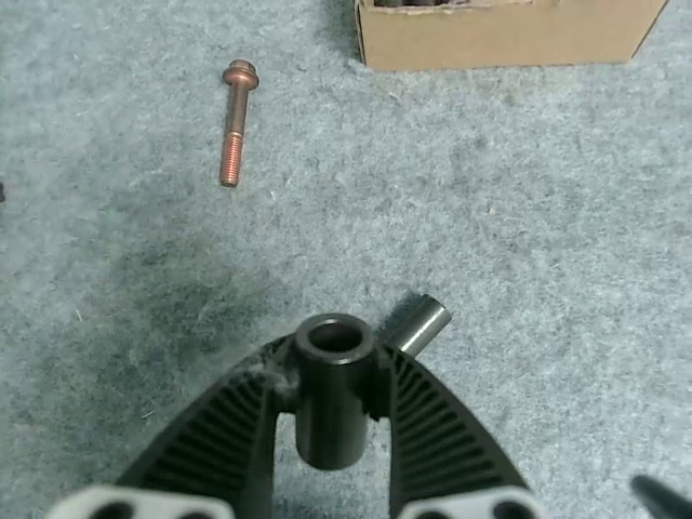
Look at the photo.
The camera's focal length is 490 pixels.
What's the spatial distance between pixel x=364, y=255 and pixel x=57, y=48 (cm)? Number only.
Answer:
24.4
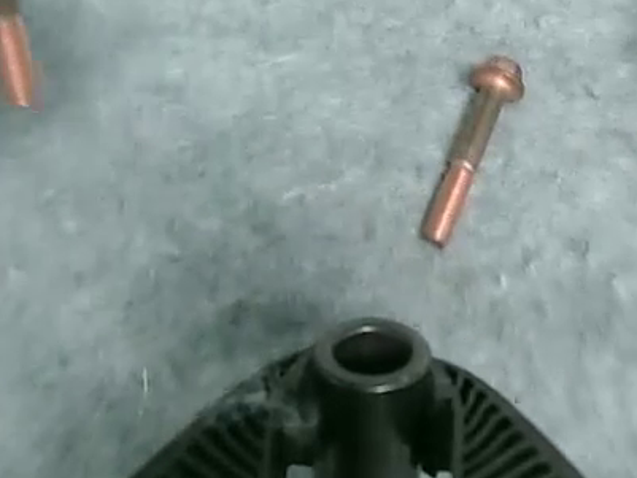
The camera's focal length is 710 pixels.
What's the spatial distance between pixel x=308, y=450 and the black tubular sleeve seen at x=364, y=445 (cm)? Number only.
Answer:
0.9
